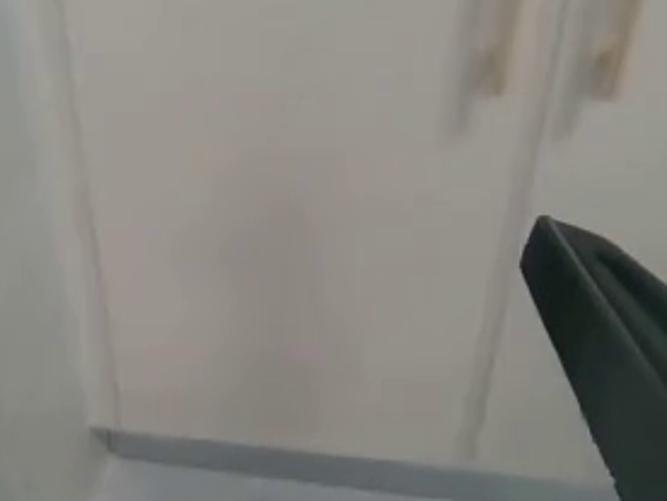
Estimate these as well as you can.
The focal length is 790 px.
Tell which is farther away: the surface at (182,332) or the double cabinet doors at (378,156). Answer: surface at (182,332)
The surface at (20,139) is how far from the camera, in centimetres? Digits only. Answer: 62.3
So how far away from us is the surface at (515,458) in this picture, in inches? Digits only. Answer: 33.0
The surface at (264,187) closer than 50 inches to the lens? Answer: Yep
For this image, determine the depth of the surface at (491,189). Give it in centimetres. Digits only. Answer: 67.2
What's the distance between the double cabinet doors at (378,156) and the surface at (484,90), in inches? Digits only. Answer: 3.7
